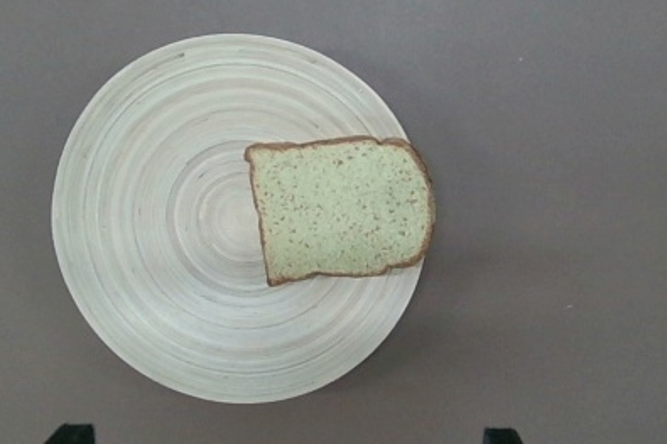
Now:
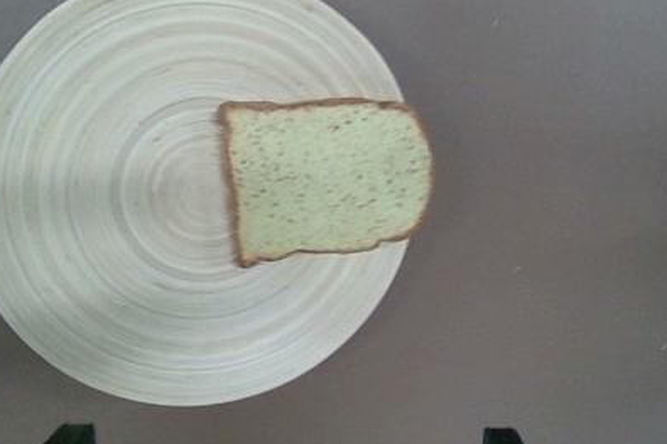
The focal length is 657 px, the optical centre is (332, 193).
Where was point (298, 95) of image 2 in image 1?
[315, 135]
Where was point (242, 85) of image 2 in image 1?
[267, 129]
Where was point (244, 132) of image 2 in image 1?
[264, 168]
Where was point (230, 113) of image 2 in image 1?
[252, 153]
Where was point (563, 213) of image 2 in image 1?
[618, 249]
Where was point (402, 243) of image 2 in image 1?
[415, 270]
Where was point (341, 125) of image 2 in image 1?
[344, 160]
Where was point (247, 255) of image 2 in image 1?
[272, 275]
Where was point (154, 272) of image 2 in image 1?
[203, 286]
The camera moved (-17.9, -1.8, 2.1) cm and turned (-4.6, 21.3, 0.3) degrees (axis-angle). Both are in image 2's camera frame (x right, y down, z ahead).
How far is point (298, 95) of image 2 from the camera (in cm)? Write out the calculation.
Same point in image 1: (315, 135)
Lens distortion: small
With the camera's turn undone = (315, 135) rotated by (4.6, -21.3, -0.3) degrees = (54, 74)
Shift in x = 54 - 298 = -244 px
Pixels from centre = 54 - 332 = -278 px
Depth = (focal length · move right - pixels from centre · move ahead) / shift = (657 · (-17.9) - (-278) · 2.1) / (-244) = (-11760.3 - (-583.8)) / (-244) = -11176.5 / (-244) = 45.8 cm
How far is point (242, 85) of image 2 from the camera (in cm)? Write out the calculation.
Same point in image 1: (267, 129)
Lens distortion: small
With the camera's turn undone = (267, 129) rotated by (4.6, -21.3, -0.3) degrees = (-5, 65)
Shift in x = -5 - 242 = -247 px
Pixels from centre = -5 - 332 = -337 px
Depth = (focal length · move right - pixels from centre · move ahead) / shift = (657 · (-17.9) - (-337) · 2.1) / (-247) = (-11760.3 - (-707.7)) / (-247) = -11052.6 / (-247) = 44.7 cm
